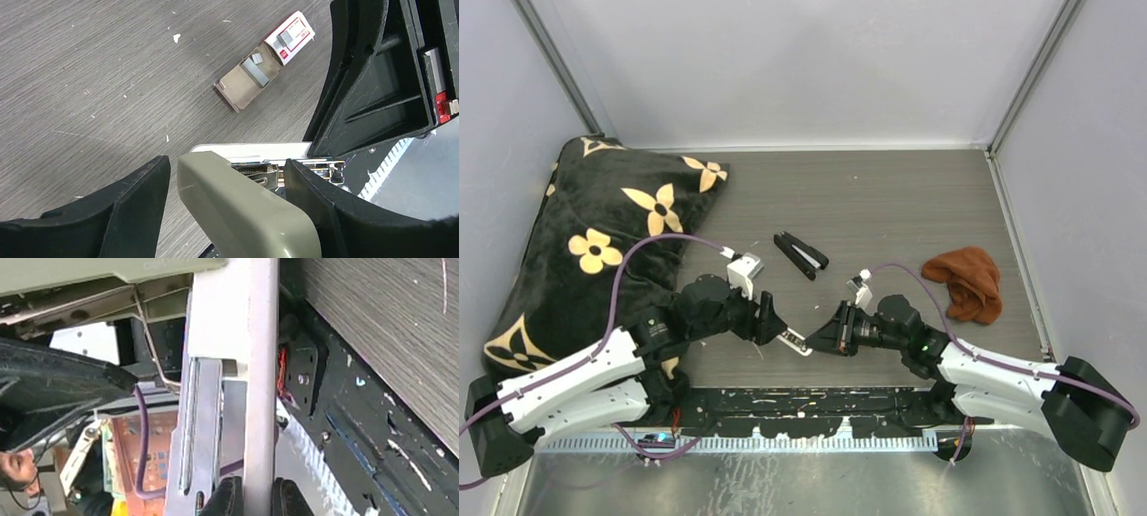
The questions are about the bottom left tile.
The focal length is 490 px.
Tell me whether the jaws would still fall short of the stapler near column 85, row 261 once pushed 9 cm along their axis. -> Nope
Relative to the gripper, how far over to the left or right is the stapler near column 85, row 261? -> Roughly 55 mm to the left.
